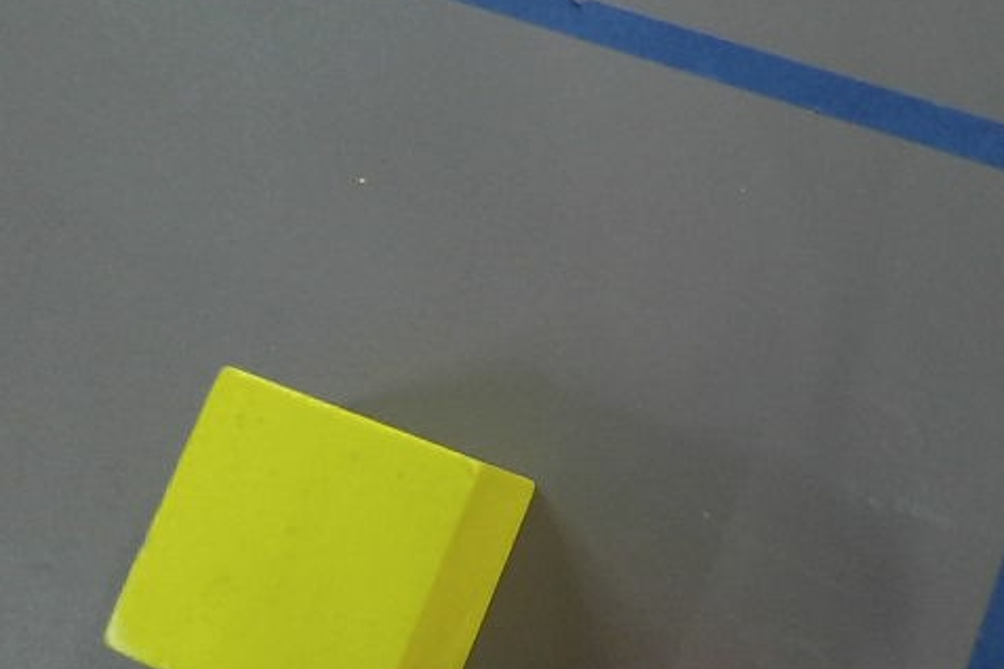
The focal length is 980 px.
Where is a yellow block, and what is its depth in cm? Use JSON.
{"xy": [323, 558], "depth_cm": 15.7}
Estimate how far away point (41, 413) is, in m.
0.223
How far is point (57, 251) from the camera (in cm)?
22.9
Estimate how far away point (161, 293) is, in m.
0.224
